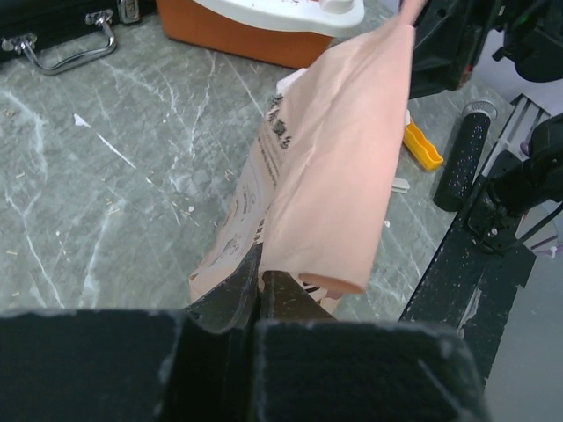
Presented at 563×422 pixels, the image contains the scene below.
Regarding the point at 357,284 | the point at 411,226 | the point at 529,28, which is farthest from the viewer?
the point at 411,226

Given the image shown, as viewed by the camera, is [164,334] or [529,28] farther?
[529,28]

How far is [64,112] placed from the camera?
38.4cm

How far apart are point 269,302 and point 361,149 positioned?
6.6 cm

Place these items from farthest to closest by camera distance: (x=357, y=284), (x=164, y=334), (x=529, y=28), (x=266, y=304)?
(x=529, y=28)
(x=357, y=284)
(x=266, y=304)
(x=164, y=334)

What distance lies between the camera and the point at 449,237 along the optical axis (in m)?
0.461

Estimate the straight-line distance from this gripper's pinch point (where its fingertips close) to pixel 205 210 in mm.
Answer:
245

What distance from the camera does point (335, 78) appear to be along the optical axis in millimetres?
138

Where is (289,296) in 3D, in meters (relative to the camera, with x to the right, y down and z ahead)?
(0.002, 0.022, 0.090)

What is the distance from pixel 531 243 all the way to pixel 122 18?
2.135 feet

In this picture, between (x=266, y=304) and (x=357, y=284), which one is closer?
(x=266, y=304)

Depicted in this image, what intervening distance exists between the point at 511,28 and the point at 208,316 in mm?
389

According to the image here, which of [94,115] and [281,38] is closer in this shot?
[94,115]

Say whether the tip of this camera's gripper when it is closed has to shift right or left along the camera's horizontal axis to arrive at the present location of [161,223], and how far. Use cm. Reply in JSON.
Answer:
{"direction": "left", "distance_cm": 11.9}

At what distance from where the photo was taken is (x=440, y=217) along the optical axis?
0.474 meters

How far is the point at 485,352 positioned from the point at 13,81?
24.48 inches

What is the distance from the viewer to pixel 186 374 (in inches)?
1.54

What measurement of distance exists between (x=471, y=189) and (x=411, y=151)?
106mm

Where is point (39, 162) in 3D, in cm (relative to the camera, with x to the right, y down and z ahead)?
(-24.9, -5.3, 35.2)

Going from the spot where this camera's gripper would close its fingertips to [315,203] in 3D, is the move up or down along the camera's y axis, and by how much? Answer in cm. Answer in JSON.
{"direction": "up", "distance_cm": 2.1}

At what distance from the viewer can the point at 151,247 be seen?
1.139ft

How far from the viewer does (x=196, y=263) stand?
0.353 meters

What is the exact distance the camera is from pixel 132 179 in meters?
0.372

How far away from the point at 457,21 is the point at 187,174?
0.965 feet

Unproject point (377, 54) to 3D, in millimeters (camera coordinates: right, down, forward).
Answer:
(38, -61, 133)

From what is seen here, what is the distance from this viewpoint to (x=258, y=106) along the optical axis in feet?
1.537

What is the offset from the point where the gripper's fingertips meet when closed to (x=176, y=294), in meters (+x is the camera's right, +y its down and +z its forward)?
(-0.095, 0.061, 0.185)
